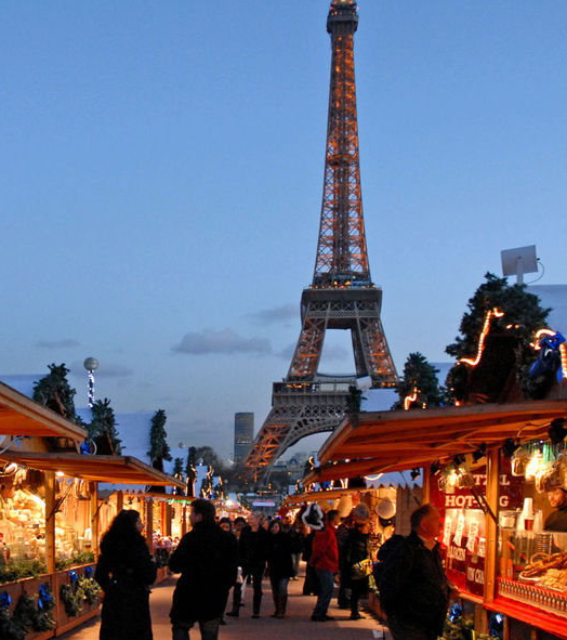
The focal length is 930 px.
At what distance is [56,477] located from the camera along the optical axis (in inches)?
465

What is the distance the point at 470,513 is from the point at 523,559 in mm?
1628

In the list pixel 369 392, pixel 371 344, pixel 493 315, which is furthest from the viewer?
pixel 371 344

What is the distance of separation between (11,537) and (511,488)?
559 cm

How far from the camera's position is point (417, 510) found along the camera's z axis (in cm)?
611

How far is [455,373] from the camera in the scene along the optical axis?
10392mm

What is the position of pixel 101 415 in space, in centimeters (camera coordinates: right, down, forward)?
(-348, 182, 1770)

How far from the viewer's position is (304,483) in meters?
18.1

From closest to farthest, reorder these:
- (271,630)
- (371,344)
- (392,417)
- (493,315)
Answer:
1. (392,417)
2. (493,315)
3. (271,630)
4. (371,344)

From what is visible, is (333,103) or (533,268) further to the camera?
(333,103)

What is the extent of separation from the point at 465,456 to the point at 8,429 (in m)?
4.26

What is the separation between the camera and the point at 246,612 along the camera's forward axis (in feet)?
46.2

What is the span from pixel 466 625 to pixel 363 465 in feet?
12.9

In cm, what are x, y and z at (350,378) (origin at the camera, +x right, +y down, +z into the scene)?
(425, 373, 5910)

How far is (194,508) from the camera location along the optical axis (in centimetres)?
770

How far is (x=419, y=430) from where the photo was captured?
6.87 m

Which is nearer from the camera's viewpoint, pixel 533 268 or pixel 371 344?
pixel 533 268

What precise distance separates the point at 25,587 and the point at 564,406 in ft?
19.2

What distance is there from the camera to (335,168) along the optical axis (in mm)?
62402

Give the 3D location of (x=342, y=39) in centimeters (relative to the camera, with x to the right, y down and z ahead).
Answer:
(413, -1962, 6535)

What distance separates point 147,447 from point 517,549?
1800 cm

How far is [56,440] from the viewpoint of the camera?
586 inches

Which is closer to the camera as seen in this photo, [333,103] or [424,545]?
[424,545]
